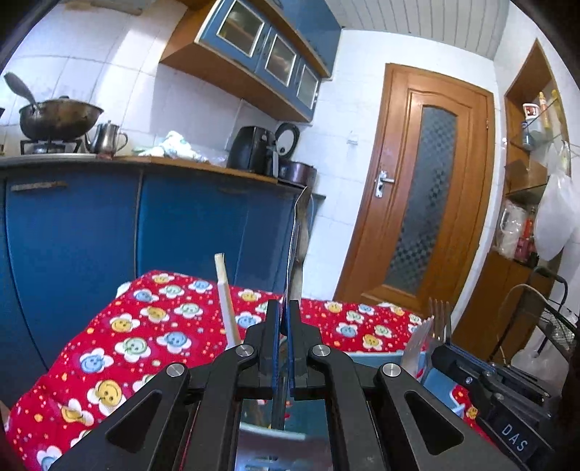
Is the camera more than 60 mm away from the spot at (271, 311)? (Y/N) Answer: Y
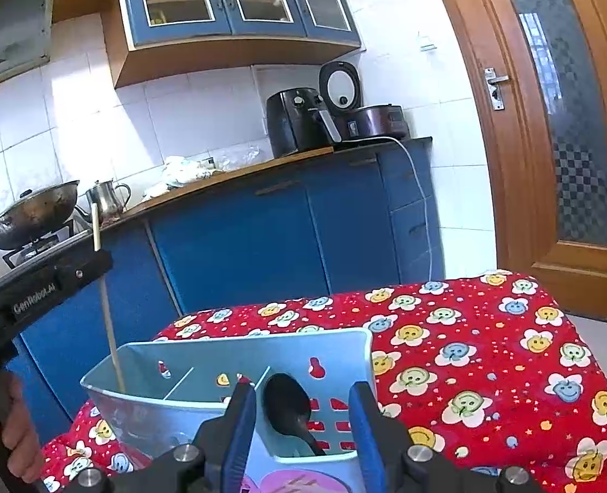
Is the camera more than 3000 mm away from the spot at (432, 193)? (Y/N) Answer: N
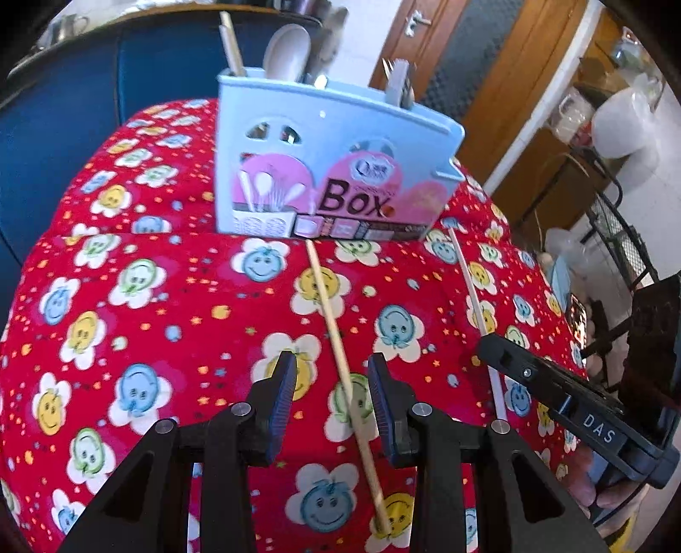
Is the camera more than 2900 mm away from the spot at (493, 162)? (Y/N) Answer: N
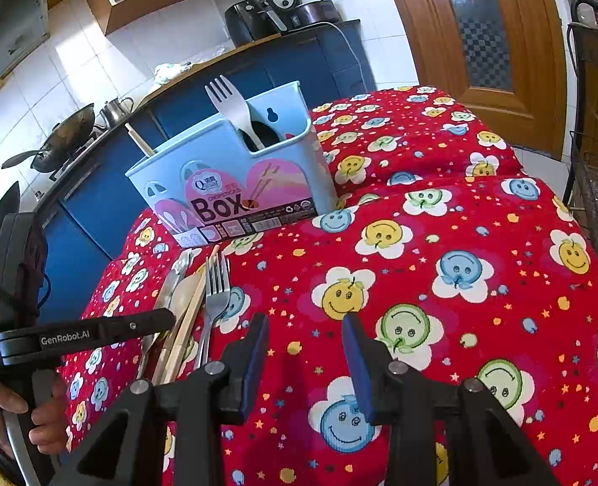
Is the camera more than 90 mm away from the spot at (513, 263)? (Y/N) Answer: Y
